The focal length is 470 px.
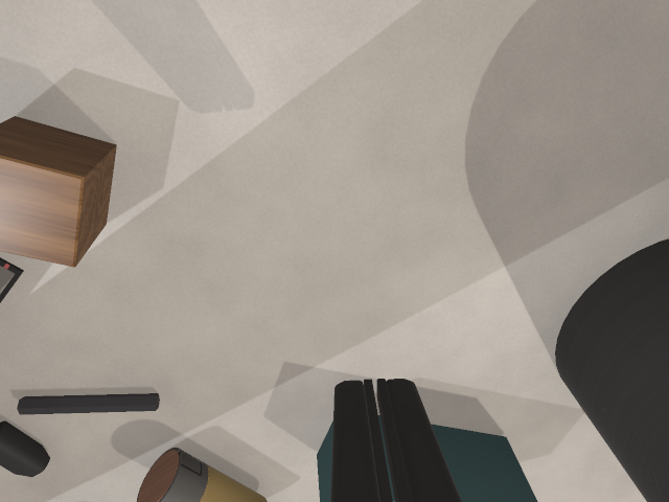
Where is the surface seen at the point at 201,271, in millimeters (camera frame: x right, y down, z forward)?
(-45, 7, 157)

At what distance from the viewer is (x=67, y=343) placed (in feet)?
0.548

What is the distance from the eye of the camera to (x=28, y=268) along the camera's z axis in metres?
0.151

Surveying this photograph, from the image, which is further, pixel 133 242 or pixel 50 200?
pixel 133 242

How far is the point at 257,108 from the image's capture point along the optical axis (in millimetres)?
133

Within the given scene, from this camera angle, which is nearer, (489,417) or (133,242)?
(133,242)

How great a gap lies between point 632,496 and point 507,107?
23.4 cm

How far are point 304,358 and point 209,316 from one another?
0.131 ft

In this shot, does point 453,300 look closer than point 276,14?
No

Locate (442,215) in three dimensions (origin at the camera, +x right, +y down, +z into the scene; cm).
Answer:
(3.6, -1.2, 15.5)

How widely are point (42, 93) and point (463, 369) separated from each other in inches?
6.79

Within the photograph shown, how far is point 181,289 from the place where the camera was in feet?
0.525

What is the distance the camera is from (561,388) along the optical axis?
0.667 feet

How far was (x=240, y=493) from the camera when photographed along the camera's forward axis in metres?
0.201

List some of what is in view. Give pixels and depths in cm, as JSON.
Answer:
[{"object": "plug", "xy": [21, 452], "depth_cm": 18.0}, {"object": "block", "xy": [52, 190], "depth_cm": 11.2}]

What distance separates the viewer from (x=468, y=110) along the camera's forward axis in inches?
5.45

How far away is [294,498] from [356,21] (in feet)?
0.678

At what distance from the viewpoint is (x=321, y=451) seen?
0.665 ft
